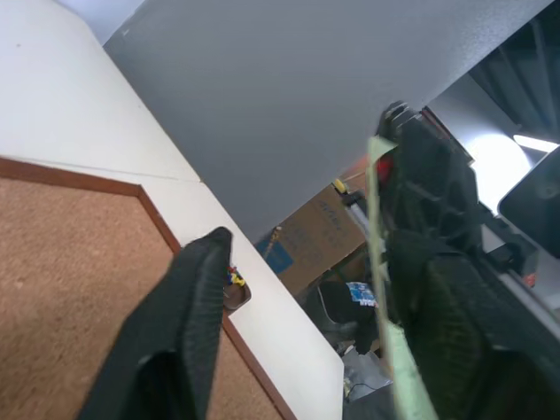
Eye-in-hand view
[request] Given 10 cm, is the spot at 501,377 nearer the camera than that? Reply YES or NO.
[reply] YES
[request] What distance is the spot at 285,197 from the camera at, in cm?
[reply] The camera is 82.4 cm from the spot at 285,197.
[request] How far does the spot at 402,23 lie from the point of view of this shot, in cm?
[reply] Estimated at 70.2 cm.
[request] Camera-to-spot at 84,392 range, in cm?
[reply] It's roughly 17.2 cm from the lens.
